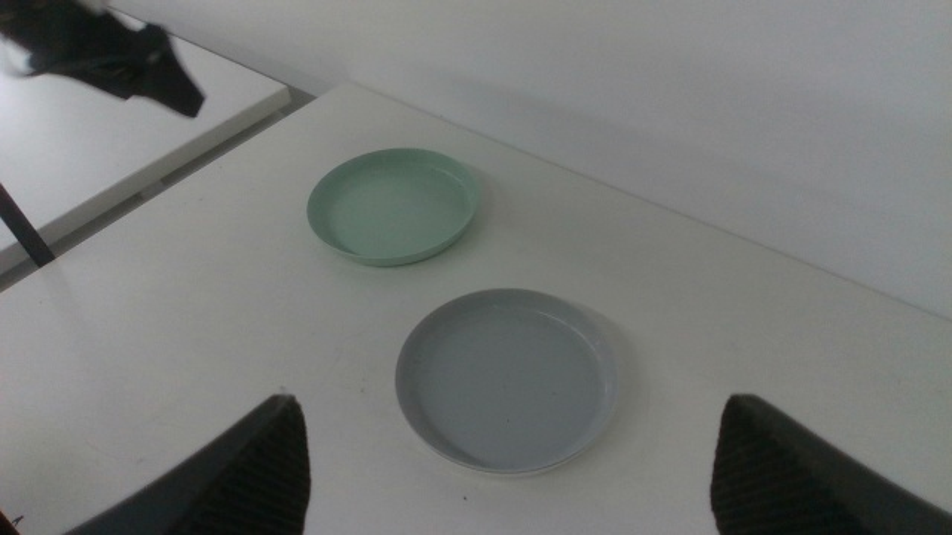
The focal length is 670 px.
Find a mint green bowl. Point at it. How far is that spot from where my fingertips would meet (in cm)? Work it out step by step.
Where the fingertips would meet: at (514, 445), depth ≈ 11.9 cm
Mint green bowl: at (394, 201), depth ≈ 74.2 cm
Ahead = object depth - fingertip depth = 74.2 - 11.9 = 62.3 cm
Right of the fingertips ≈ -9.7 cm
Down from the fingertips ≈ -10.4 cm
Total distance = sqrt(ahead^2 + right^2 + down^2) = sqrt(62.3^2 + (-9.7)^2 + (-10.4)^2) = 63.9 cm
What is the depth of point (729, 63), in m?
0.584
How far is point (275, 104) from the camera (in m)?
0.927
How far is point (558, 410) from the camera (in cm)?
54.8
